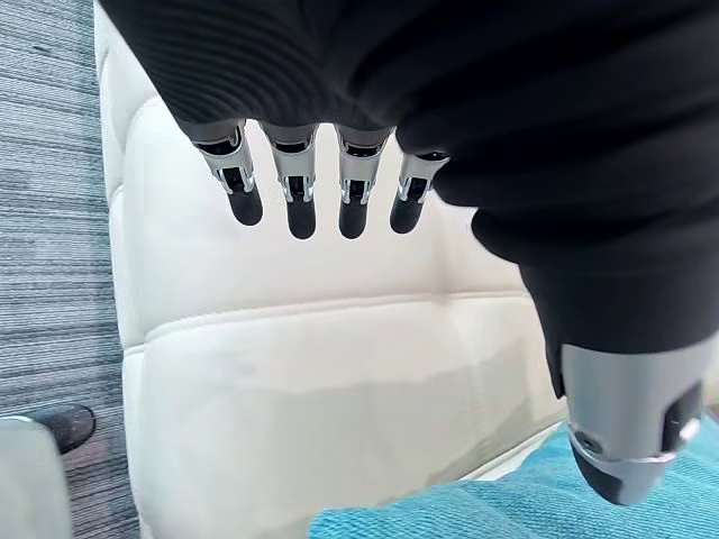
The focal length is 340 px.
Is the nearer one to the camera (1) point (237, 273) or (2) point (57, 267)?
(1) point (237, 273)

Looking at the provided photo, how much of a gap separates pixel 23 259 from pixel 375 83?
0.724 metres

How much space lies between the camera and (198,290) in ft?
0.886

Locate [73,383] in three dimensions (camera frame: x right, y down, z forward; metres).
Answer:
(-0.464, 0.163, 0.534)

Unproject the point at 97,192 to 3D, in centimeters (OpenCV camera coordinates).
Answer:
(-48.1, -15.4, 60.4)

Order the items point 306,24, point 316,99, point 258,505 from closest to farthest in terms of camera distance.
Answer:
point 306,24
point 316,99
point 258,505

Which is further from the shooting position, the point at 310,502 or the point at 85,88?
the point at 85,88

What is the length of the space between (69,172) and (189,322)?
548 millimetres

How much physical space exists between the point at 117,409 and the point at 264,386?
18.69 inches

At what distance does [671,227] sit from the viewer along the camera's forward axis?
0.163 ft

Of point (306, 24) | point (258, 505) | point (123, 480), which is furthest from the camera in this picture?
point (123, 480)

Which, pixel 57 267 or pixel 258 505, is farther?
pixel 57 267

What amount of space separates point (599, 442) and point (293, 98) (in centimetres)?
10.3

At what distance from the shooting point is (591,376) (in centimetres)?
6.8

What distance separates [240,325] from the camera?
0.858 feet

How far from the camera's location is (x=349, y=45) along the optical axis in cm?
5.5

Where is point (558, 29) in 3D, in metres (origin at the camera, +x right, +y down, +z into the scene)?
(0.023, -0.031, 0.042)

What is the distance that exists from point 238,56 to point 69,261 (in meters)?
0.691

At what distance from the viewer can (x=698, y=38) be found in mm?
39

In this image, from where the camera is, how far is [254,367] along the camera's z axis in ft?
0.834

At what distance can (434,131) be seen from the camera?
6.2cm

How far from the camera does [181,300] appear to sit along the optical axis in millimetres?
271

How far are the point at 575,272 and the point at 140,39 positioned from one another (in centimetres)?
8.9
